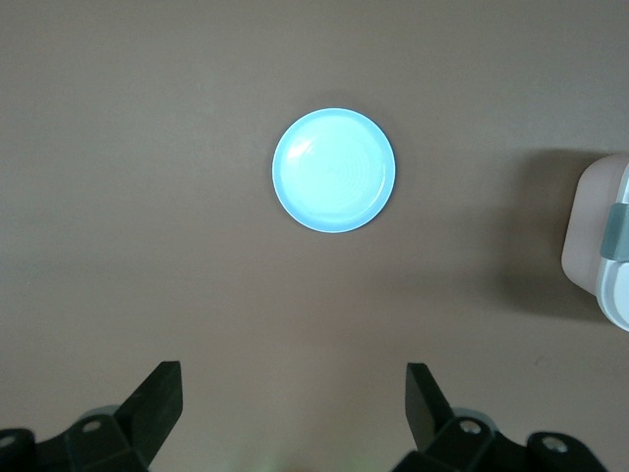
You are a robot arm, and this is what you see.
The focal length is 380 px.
What distance is the point at <4, 286> from the camera at?
approximately 672 mm
Please tell me the depth of the point at <394, 439> as seen from the camera.
approximately 664 mm
Which one's nearer, the point at <205, 372> or the point at <599, 114>?
the point at <599, 114>
So how far away from us is the point at <296, 454> in this picture?
approximately 685 mm
What is the distance between the point at <205, 372> and the point at <394, 439>, measured point to point?
approximately 352 mm
Estimate the distance between the camera and the point at <564, 197>.
approximately 571 mm
What distance is the point at <279, 73> from the camera at?
approximately 574 mm
